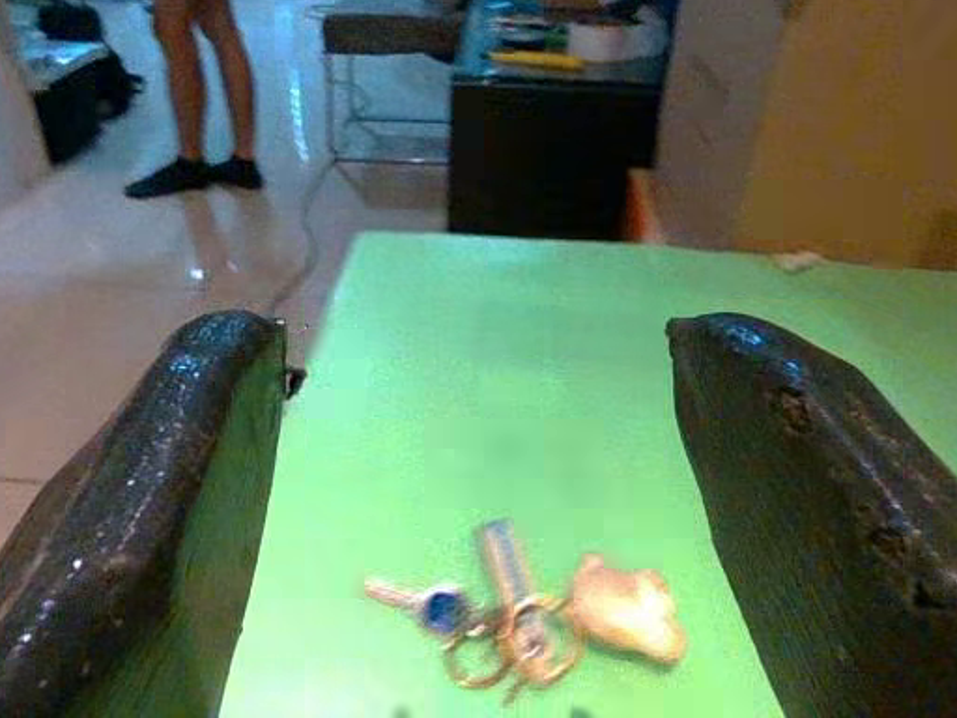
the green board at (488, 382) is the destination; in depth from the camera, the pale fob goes farther
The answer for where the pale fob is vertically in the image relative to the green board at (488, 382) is down.
